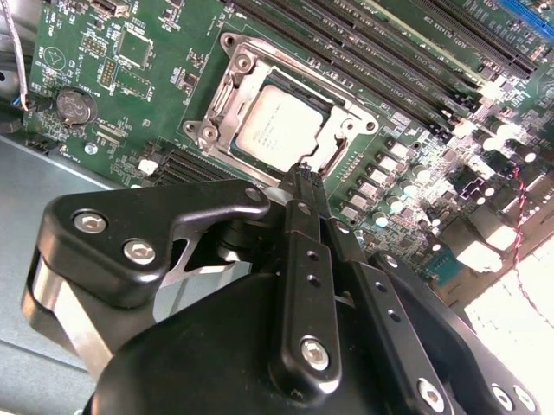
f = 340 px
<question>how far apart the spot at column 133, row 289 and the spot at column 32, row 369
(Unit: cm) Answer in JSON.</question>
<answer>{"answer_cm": 12.7}</answer>
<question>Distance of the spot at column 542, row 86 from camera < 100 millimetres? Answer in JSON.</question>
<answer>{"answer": false}</answer>
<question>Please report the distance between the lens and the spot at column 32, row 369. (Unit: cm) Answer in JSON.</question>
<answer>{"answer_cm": 15.0}</answer>
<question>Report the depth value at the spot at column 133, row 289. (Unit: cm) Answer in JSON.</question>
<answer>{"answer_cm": 6.9}</answer>
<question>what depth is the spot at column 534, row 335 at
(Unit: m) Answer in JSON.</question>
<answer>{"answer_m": 0.182}</answer>
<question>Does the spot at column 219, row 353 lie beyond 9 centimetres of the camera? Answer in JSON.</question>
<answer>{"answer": false}</answer>
